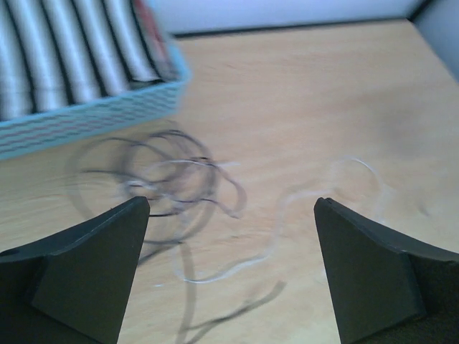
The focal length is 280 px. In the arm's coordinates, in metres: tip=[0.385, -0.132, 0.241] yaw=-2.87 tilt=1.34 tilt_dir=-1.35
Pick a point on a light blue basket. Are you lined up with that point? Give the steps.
Light blue basket: at (34, 132)
Going straight down, the gripper lands at: (185, 266)
Error right in the image ≈ -0.194 m
Error up in the image ≈ 0.139 m
Image right, in the arm's axes = (cos(yaw), sin(yaw)) = (cos(-2.87), sin(-2.87)) = (-0.963, -0.268)
Image up, in the arm's axes = (-sin(yaw), cos(yaw)) = (0.268, -0.963)
Move = error right · image right + error up · image up = -0.194 · (-0.963, -0.268) + 0.139 · (0.268, -0.963) = (0.224, -0.082) m
New position = tip + move = (0.385, -0.132) + (0.224, -0.082) = (0.609, -0.214) m
Length of the move = √(0.224² + (-0.082)²) = 0.239 m
Lined up (within 0.02 m)? 0.239 ≥ 0.02, so no
